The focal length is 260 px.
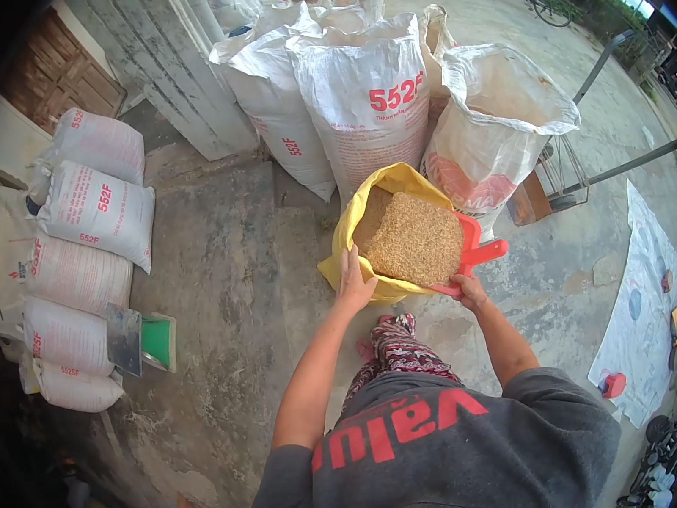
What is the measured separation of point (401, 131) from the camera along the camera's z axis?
71.7 centimetres

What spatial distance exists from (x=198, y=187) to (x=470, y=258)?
157.1 centimetres

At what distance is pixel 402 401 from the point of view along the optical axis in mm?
295

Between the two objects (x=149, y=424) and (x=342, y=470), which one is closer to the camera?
(x=342, y=470)

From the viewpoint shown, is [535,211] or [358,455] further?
[535,211]

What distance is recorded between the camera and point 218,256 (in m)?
1.345

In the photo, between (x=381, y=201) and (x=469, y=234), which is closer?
(x=469, y=234)

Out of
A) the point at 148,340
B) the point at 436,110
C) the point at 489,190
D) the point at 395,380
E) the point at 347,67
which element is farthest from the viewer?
the point at 148,340

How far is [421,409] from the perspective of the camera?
0.240m

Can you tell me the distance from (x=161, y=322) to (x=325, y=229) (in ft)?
3.640

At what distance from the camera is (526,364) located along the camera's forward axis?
323mm

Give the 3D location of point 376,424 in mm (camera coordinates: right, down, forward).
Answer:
(39, 192, 245)

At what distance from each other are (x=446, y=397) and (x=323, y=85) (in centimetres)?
78.8

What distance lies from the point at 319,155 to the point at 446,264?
76.8 cm

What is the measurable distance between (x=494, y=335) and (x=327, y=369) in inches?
13.01

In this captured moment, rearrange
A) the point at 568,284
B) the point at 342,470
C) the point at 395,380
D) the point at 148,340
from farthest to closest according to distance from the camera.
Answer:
the point at 568,284, the point at 148,340, the point at 395,380, the point at 342,470

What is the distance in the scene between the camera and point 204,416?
115.7 centimetres

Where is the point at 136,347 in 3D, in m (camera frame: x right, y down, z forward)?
(-0.967, 0.426, 0.888)

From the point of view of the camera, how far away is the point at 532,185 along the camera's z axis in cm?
121.6

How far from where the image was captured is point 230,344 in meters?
1.250

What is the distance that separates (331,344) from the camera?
16.30 inches

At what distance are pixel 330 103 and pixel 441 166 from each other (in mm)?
388

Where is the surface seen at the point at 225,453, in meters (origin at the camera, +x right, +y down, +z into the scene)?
(-0.705, 1.173, 1.095)
